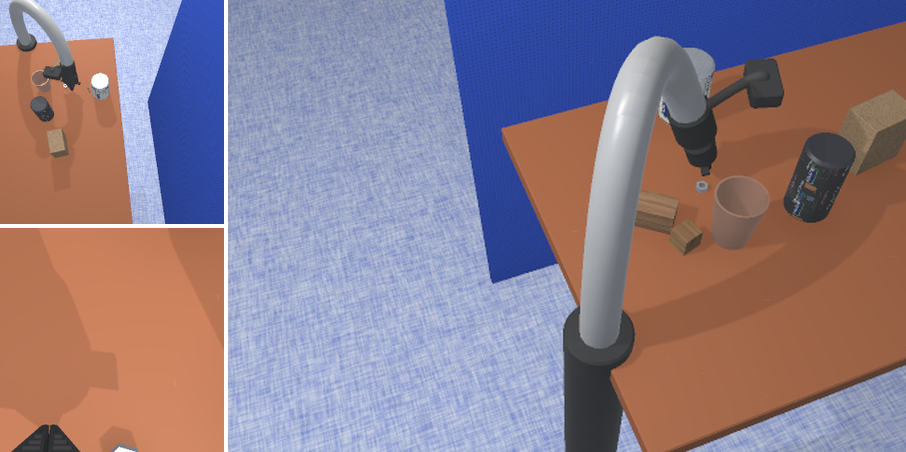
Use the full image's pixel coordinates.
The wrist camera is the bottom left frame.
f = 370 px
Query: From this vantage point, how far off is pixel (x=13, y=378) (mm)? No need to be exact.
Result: About 186 mm
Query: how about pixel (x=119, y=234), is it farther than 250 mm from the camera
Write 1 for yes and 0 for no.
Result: 0
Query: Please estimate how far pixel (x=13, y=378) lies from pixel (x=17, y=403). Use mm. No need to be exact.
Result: About 13 mm
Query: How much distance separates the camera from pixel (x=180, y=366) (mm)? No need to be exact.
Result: About 186 mm
